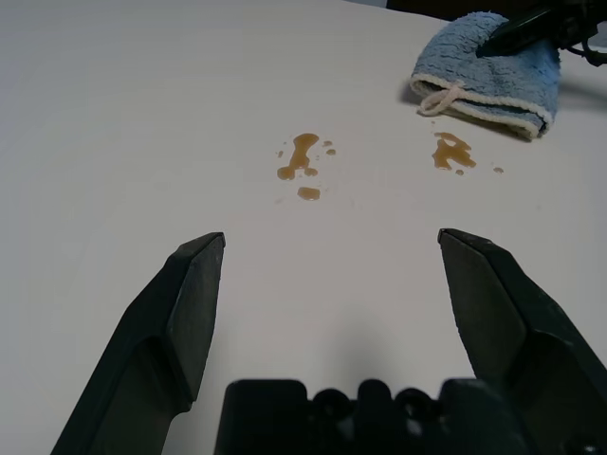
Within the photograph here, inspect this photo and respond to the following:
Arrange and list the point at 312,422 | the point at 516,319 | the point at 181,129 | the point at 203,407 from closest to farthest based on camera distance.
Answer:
1. the point at 312,422
2. the point at 516,319
3. the point at 203,407
4. the point at 181,129

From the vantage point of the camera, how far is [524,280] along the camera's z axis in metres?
0.09

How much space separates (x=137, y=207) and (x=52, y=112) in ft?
0.58

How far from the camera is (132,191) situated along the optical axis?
28.0cm

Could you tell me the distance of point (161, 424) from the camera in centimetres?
8.7

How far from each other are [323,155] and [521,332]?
27.5 centimetres

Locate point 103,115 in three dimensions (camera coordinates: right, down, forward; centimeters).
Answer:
(-19.2, -11.0, 35.9)

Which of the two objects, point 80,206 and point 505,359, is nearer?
point 505,359

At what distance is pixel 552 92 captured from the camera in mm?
368

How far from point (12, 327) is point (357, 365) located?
7.14 inches

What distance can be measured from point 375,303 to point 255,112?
0.25m

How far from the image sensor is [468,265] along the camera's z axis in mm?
108

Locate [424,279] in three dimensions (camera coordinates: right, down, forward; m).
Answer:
(0.078, 0.032, 0.243)

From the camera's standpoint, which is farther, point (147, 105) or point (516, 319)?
point (147, 105)

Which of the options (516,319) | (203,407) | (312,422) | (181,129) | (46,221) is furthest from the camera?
(181,129)

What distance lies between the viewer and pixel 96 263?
23.0 centimetres

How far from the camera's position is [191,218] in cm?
26.5

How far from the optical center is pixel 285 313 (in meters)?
0.22

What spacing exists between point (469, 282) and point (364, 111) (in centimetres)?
33.4

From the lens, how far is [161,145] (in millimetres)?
329

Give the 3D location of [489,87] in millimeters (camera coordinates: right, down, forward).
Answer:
(187, -142, 373)

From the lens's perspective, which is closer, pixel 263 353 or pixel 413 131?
pixel 263 353

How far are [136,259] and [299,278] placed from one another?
103mm
